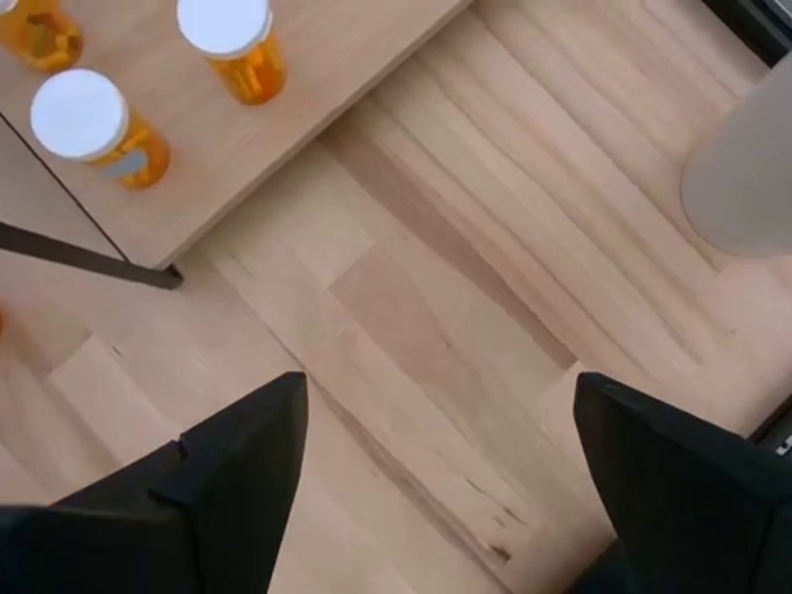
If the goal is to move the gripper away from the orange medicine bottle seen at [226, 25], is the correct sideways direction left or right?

right

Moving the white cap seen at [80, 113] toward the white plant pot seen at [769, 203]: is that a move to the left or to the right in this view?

right

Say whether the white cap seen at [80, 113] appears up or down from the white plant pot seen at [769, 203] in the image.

up

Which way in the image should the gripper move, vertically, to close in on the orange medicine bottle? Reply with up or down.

up

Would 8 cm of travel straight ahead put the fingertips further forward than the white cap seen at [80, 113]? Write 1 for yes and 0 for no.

0

